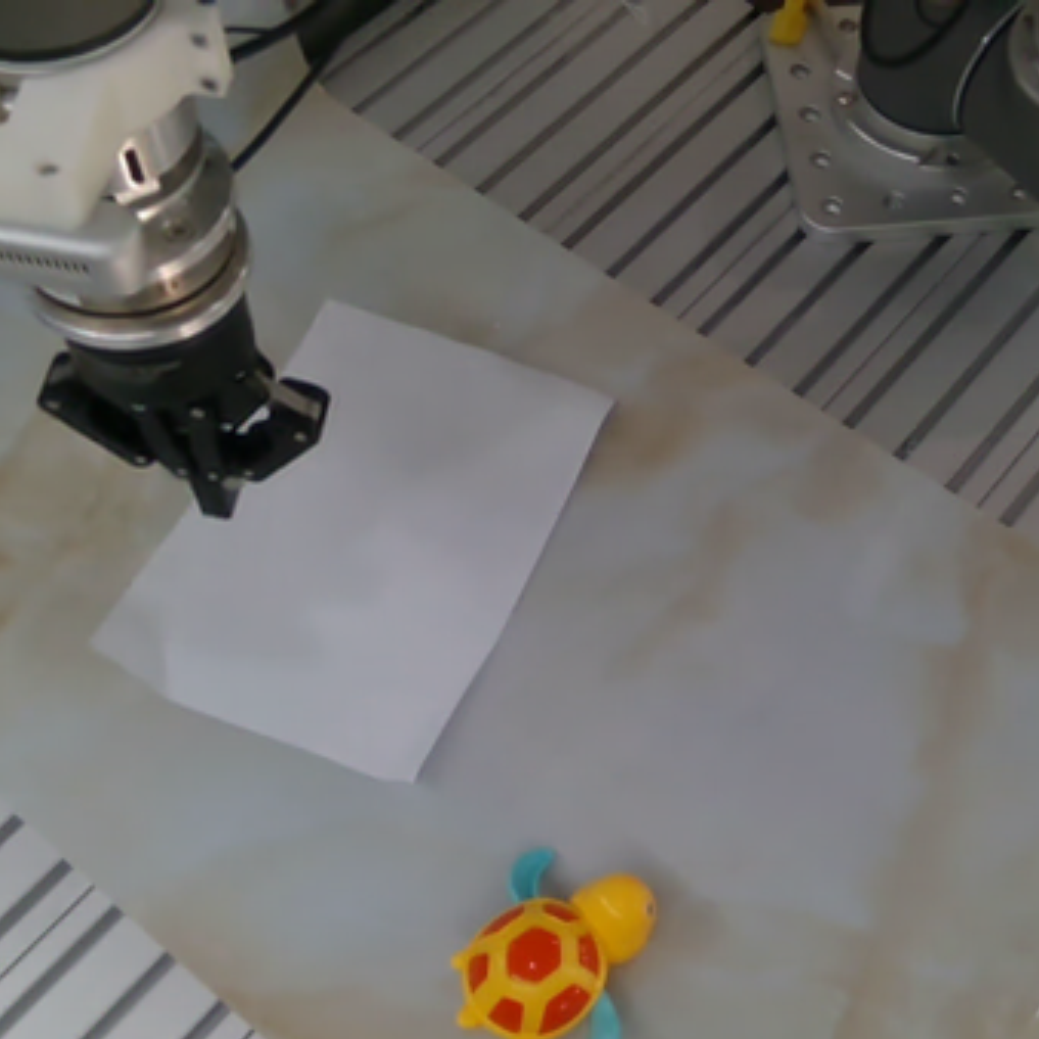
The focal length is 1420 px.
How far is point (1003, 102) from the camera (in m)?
0.892
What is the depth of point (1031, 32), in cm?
82.3
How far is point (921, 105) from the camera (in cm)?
97.5
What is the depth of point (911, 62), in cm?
94.5
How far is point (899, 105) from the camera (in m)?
0.985
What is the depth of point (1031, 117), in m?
0.858
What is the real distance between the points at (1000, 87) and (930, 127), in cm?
9.9
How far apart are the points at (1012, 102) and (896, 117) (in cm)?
13.5
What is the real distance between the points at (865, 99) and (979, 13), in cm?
12.7
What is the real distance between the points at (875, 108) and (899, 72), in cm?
4.5
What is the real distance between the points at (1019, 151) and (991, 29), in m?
0.079
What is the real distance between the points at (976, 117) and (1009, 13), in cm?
6.5
